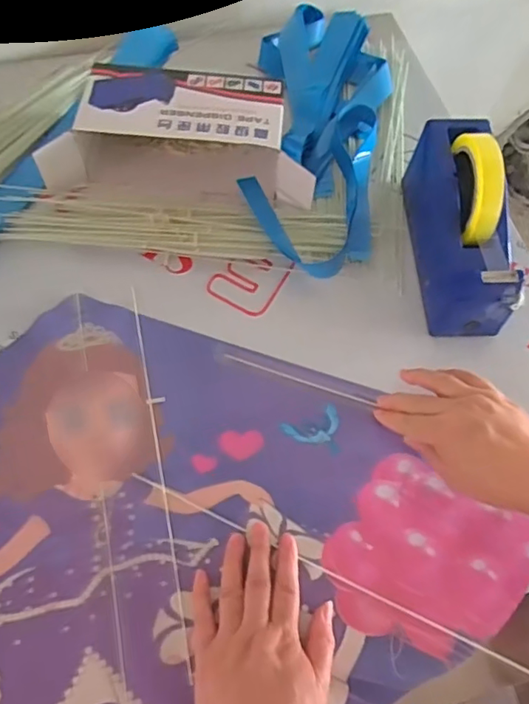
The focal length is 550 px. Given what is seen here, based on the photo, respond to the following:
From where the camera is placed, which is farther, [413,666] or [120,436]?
[120,436]

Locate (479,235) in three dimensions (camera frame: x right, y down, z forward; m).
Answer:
(0.194, -0.105, 0.499)

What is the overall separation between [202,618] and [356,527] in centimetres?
14.6

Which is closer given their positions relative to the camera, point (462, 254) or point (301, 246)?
point (462, 254)

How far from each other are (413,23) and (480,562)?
0.835 meters

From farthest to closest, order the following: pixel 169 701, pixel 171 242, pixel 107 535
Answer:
1. pixel 171 242
2. pixel 107 535
3. pixel 169 701

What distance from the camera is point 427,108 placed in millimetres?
682

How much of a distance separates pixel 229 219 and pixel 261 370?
174mm

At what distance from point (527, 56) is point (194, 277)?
0.783 metres

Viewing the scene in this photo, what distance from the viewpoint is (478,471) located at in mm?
423

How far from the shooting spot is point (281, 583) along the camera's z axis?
1.424 feet

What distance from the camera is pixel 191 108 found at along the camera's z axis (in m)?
0.571

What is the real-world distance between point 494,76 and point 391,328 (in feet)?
2.225

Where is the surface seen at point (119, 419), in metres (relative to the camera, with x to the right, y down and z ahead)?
(-0.132, 0.062, 0.504)

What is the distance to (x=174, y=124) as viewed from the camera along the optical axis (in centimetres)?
56.1

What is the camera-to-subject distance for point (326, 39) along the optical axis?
2.351ft

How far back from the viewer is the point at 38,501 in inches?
18.67

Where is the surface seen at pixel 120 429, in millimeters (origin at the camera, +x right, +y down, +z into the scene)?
(-131, 70, 502)

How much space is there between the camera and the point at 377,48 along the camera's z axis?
28.67 inches

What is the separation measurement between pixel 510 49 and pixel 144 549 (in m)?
0.979

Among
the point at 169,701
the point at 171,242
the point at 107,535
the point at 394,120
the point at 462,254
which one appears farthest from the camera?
the point at 394,120

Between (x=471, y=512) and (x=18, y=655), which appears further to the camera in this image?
(x=471, y=512)

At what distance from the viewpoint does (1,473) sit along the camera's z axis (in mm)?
482
